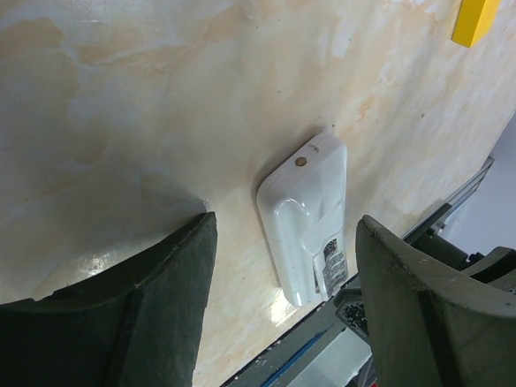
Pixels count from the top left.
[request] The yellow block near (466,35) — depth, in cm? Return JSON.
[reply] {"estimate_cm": 23.0}
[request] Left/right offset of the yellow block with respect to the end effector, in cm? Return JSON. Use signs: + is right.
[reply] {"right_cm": 11.2}
